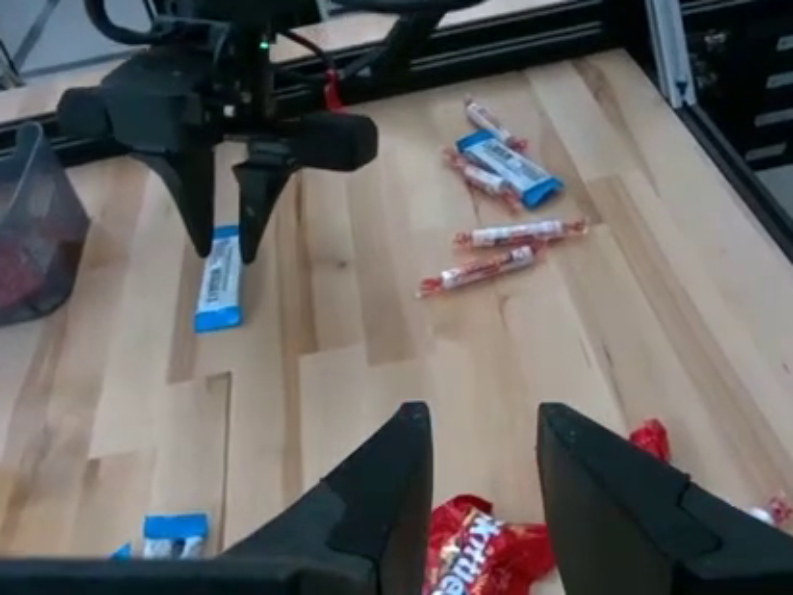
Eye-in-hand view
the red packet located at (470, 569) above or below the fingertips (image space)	below
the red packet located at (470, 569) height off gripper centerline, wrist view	down by 149 millimetres
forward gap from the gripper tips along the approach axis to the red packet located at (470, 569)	133 millimetres
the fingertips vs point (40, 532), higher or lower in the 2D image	higher
